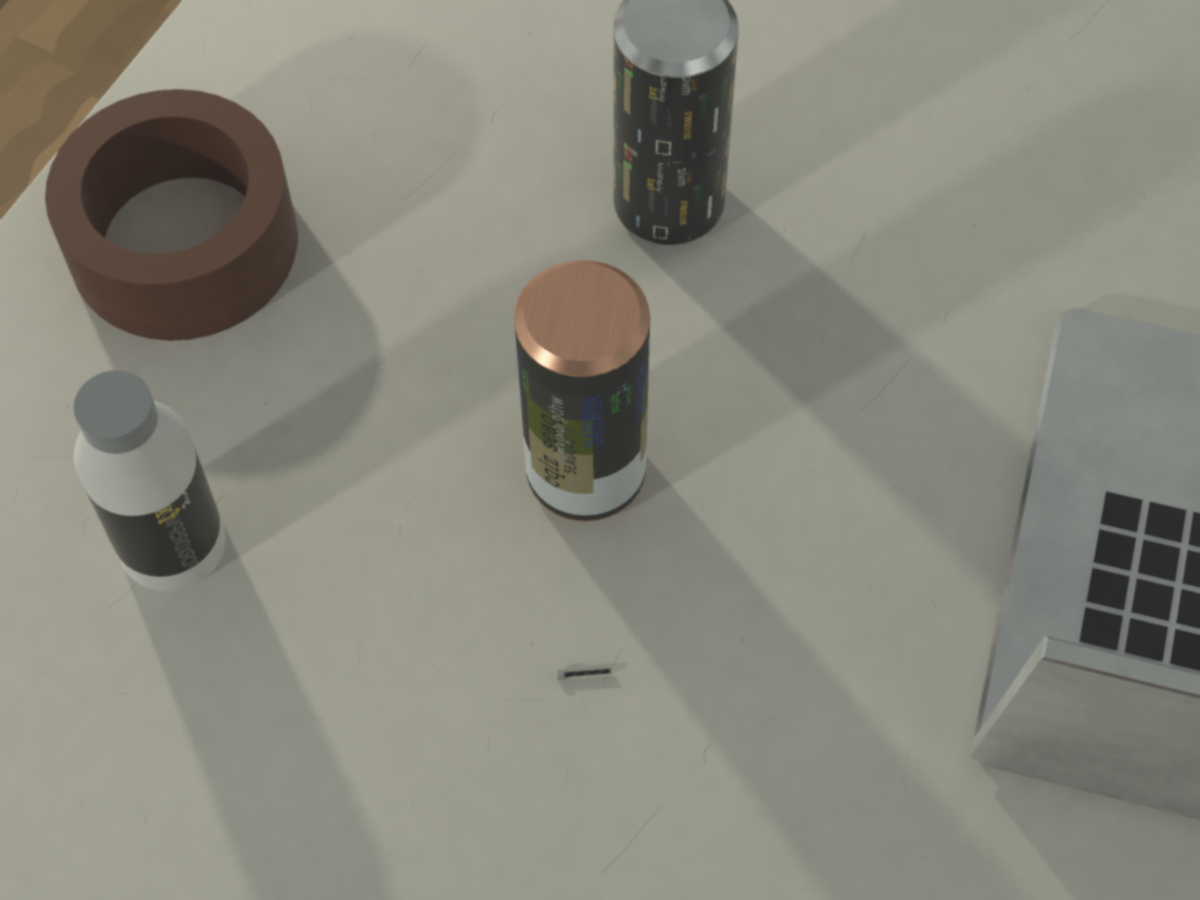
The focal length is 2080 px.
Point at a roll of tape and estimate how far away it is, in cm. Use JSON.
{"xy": [151, 157], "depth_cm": 98.2}
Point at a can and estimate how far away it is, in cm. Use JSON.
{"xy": [672, 116], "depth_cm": 89.0}
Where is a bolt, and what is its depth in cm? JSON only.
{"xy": [581, 673], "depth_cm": 87.5}
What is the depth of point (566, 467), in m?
0.866
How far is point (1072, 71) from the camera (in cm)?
103.0
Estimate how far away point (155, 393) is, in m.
0.945
